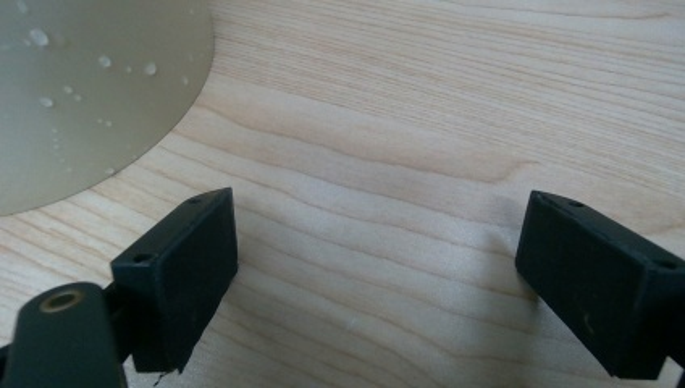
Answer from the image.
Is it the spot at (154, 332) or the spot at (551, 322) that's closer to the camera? the spot at (154, 332)
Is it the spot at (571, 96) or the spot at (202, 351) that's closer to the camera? the spot at (202, 351)
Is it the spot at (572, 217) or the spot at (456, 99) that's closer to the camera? the spot at (572, 217)
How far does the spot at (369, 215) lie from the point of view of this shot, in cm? 10.8 cm
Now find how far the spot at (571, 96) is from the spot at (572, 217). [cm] 8.1 cm
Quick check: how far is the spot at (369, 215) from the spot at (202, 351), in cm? 5.9 cm
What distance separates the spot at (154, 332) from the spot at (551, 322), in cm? 9.5 cm
